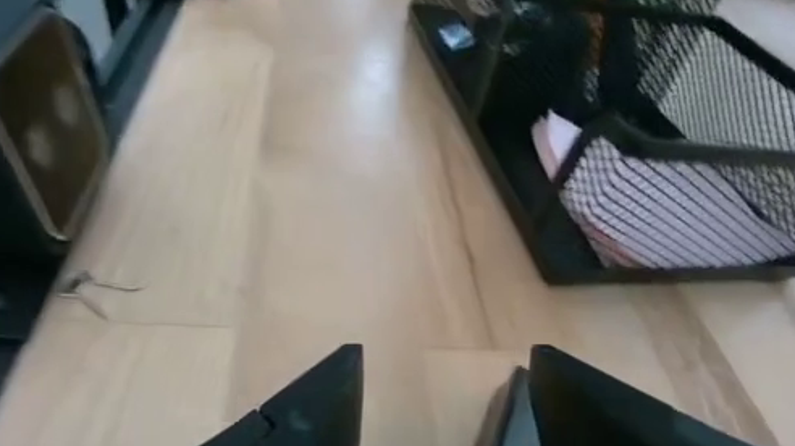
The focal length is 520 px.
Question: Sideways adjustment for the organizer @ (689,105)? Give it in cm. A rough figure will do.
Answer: Right by 12 centimetres.

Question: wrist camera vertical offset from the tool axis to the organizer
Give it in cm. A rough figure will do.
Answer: Up by 5 centimetres.

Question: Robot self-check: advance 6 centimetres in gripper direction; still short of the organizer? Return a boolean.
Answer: True

